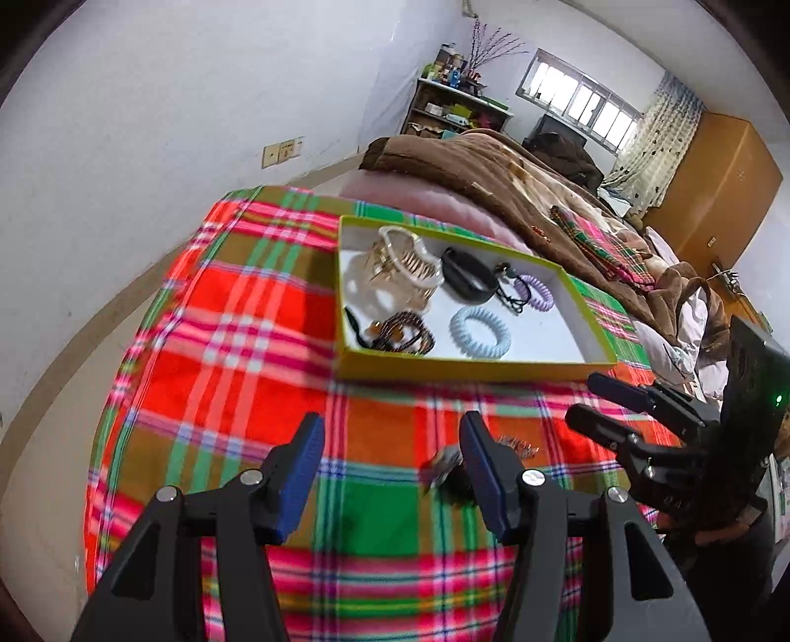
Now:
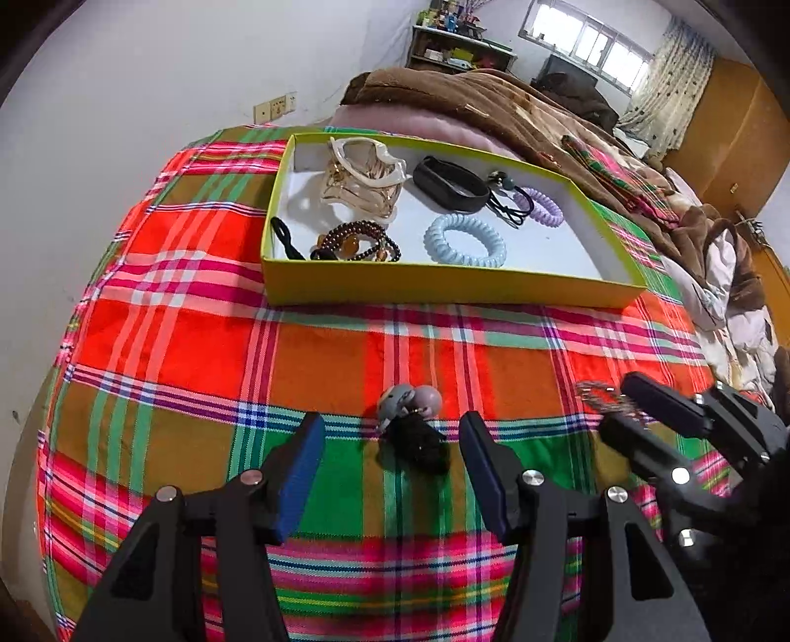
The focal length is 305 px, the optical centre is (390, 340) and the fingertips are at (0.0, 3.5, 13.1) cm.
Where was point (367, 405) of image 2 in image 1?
[419, 461]
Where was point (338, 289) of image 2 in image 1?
[395, 373]
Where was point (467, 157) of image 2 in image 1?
[479, 249]
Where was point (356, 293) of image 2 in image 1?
[407, 376]
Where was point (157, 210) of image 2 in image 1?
[212, 265]
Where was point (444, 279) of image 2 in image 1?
[470, 369]
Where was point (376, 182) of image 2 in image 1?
[421, 283]
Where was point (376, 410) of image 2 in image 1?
[432, 467]
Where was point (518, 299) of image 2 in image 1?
[518, 378]
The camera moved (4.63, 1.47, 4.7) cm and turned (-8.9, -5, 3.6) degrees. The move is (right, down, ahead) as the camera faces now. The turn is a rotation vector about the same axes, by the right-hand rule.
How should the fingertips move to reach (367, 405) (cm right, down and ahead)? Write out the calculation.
Match in image 1: (419, 461)
Lens distortion: small
Without the rotation = (419, 461) rotated by (8.9, 5, -3.6) degrees = (450, 407)
Shift in x = 450 - 367 = 83 px
Pixels from centre = 450 - 390 = 60 px
Depth = (focal length × move right - pixels from centre × move ahead) / shift = (305 × 4.63 - 60 × 4.7) / 83 = (1412.15 - 282) / 83 = 1130.15 / 83 = 13.6 cm
Right of the camera = (x - centre x) × depth / focal length = (367 - 390) × 13.6 / 305 = -1.0 cm
Down from the camera = (y - centre y) × depth / focal length = (405 - 340) × 13.6 / 305 = 2.9 cm
Offset = (right, down, depth) - fingertips = (-1.0, 2.9, 13.6) - (0.0, 3.5, 13.1) = (-1.0, -0.6, 0.5) cm
Between the fingers? maybe
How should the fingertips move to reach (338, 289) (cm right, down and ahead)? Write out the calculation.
Match in image 1: (395, 373)
Lens distortion: small
Without the rotation = (395, 373) rotated by (8.9, 5, -3.6) degrees = (422, 324)
Shift in x = 422 - 338 = 84 px
Pixels from centre = 422 - 390 = 32 px
Depth = (focal length × move right - pixels from centre × move ahead) / shift = (305 × 4.63 - 32 × 4.7) / 84 = (1412.15 - 150.4) / 84 = 1261.75 / 84 = 15.0 cm
Right of the camera = (x - centre x) × depth / focal length = (338 - 390) × 15.0 / 305 = -2.6 cm
Down from the camera = (y - centre y) × depth / focal length = (289 - 340) × 15.0 / 305 = -2.5 cm
Offset = (right, down, depth) - fingertips = (-2.6, -2.5, 15.0) - (0.0, 3.5, 13.1) = (-2.6, -6.0, 1.9) cm
Between the fingers? no
